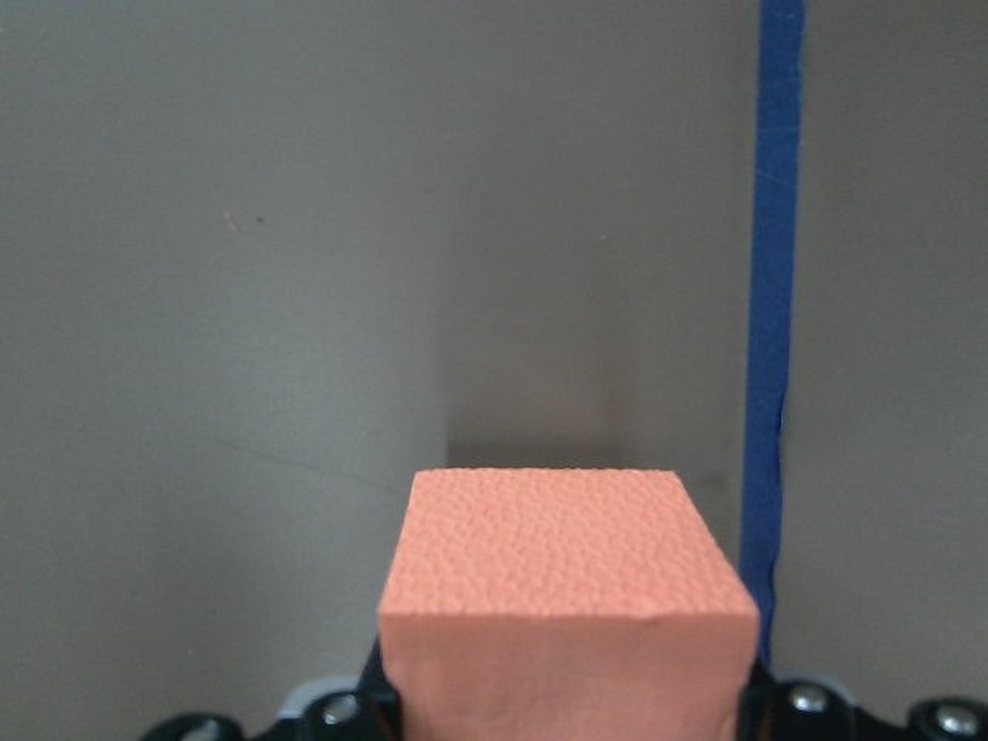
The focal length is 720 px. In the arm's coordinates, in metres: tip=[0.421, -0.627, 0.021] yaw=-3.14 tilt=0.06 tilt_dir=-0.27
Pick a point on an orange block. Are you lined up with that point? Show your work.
Orange block: pixel (564, 605)
Spot straight below the gripper: (549, 590)
Offset right in the image ≈ 0.002 m
Offset up in the image ≈ 0.026 m (measured parallel to the ground, though from here the point appears below the landing spot)
Image right, in the arm's axes = (cos(yaw), sin(yaw)) = (cos(-3.14), sin(-3.14)) = (-1.000, -0.002)
Image up, in the arm's axes = (-sin(yaw), cos(yaw)) = (0.002, -1.000)
Move = offset right × image right + offset up × image up = 0.002 × (-1.000, -0.002) + 0.026 × (0.002, -1.000) = (-0.002, -0.026) m
Goal = tip + move = (0.421, -0.627) + (-0.002, -0.026) = (0.419, -0.653) m
Distance to move = √((-0.002)² + (-0.026)²) = 0.026 m
Lined up (within 0.02 m)? 0.026 ≥ 0.02, so no
